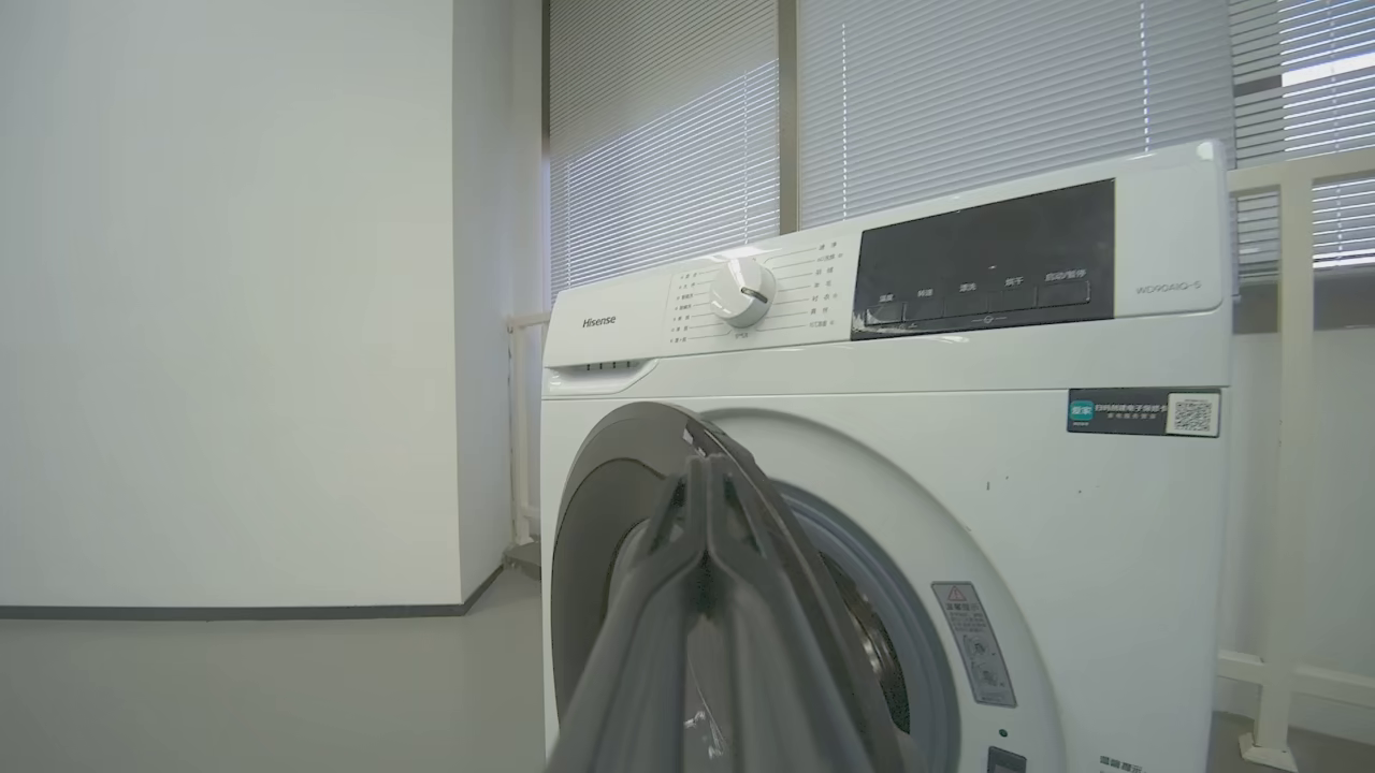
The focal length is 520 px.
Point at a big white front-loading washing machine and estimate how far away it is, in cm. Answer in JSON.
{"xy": [952, 352], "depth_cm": 31.4}
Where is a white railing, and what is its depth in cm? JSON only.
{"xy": [1258, 667], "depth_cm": 70.4}
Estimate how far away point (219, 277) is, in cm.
131.0
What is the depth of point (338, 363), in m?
1.359
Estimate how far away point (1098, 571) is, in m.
0.264
